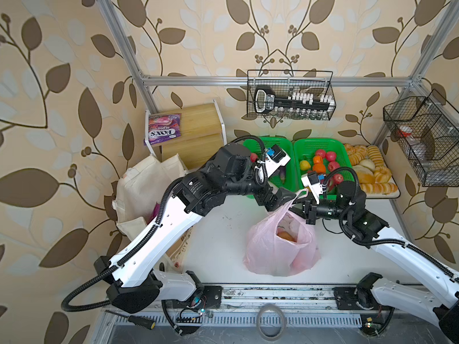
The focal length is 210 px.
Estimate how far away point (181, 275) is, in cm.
61.8
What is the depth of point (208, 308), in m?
0.727
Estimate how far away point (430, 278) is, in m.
0.438
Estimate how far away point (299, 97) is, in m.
0.834
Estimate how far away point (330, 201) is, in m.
0.627
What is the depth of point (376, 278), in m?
0.657
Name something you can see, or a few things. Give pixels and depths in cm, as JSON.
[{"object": "purple Fox's candy bag", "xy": [162, 127], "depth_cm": 81.4}, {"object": "black yellow screwdriver", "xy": [140, 321], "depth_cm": 69.2}, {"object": "yellow lemon", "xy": [304, 165], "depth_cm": 109.0}, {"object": "grey tape roll", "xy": [267, 306], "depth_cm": 75.0}]
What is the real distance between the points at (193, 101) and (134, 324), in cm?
90.6
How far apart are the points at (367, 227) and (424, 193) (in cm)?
53.6
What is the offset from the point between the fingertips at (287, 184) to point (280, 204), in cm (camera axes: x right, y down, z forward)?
-2.2, 4.7, -5.3
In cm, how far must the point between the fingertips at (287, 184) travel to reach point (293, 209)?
11.2
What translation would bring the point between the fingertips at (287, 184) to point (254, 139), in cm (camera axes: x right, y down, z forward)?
-8.9, -11.4, -7.6
